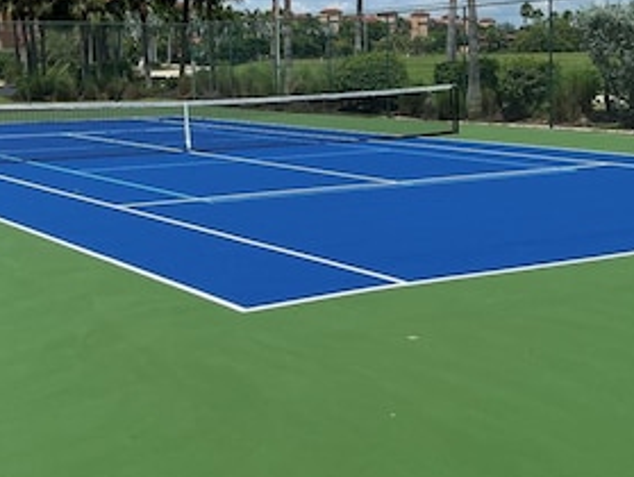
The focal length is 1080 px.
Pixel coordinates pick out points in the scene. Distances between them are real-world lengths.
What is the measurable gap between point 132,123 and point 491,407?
22.9 m

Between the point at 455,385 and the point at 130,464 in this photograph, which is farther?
the point at 455,385

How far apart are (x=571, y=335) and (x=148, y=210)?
623 cm

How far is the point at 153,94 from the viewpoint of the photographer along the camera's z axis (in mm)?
35876

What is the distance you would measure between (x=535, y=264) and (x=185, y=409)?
4020 millimetres

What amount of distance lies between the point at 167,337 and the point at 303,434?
1.78m

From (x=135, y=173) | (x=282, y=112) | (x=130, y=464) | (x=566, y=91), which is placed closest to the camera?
(x=130, y=464)

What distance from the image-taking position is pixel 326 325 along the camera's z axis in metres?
6.62

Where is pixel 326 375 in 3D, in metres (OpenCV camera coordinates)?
(0.05, 0.70, 5.64)

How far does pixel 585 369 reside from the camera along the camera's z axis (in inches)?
225

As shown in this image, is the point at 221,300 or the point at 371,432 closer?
the point at 371,432

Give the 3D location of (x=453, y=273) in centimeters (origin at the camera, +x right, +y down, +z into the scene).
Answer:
(101, 26, 807)

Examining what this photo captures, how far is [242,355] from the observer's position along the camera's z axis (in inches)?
236

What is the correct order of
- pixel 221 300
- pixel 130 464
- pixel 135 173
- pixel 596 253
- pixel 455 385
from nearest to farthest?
pixel 130 464 < pixel 455 385 < pixel 221 300 < pixel 596 253 < pixel 135 173

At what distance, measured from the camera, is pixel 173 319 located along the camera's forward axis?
22.4ft

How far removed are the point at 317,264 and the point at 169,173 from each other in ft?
23.4

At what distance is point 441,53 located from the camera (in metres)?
30.6

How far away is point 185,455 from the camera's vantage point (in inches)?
182

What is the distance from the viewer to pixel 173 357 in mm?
5982

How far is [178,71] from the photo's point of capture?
124 ft

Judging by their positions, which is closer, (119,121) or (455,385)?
(455,385)

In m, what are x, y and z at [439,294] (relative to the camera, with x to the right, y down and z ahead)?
(0.83, 0.37, 7.38)

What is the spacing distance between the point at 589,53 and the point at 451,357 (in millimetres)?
19178
